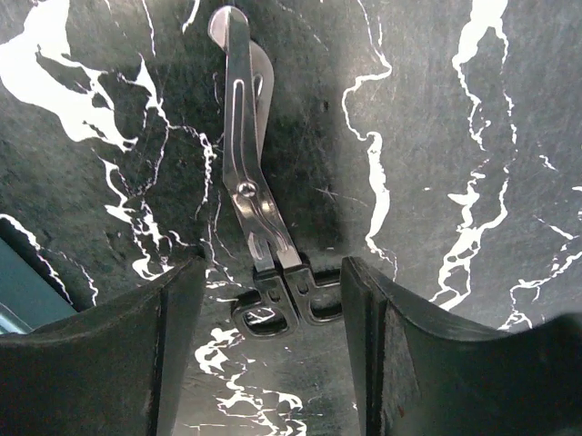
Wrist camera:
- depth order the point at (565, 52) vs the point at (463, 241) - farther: the point at (463, 241)
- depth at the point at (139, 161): 12.0 cm
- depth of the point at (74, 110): 10.7 cm
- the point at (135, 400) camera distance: 7.7 cm
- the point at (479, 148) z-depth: 13.3 cm
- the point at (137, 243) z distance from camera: 14.1 cm
